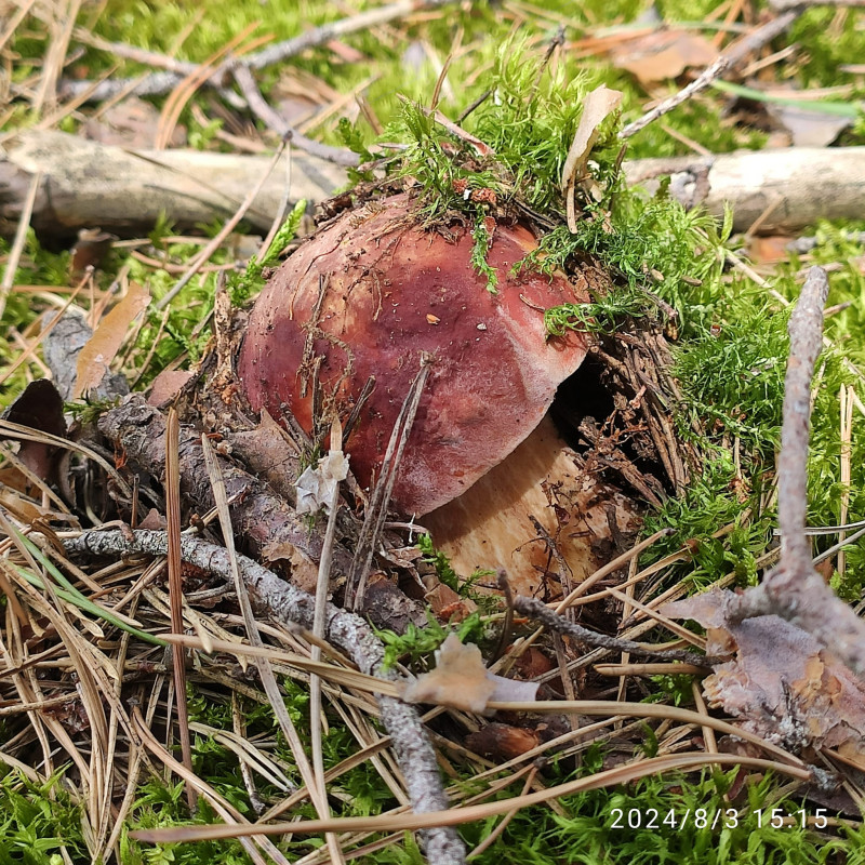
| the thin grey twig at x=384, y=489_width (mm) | 3 |
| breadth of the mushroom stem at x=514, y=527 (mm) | 40 |
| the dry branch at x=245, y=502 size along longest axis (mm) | 74 |
